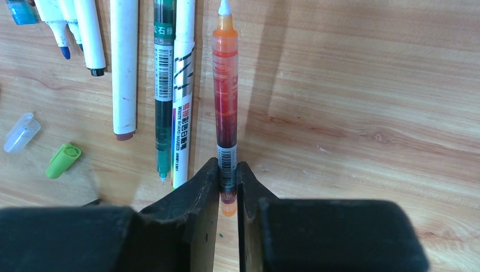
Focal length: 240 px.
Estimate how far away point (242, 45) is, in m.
0.12
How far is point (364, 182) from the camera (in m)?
0.14
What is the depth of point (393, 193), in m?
0.13
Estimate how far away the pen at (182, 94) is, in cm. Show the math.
Physical size ≈ 1.0 cm
Endpoints: (172, 94), (192, 94)
Apparent size = 192 - 172 = 20 px
Distance = focal length × physical size / apparent size = 240 × 1.0 / 20 = 12.0 cm
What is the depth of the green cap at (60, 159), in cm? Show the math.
Physical size ≈ 1.3 cm
Endpoints: (55, 154), (68, 167)
Apparent size = √((68 - 55)² + (167 - 154)²) = 18 px
Distance = focal length × physical size / apparent size = 240 × 1.3 / 18 = 17.3 cm
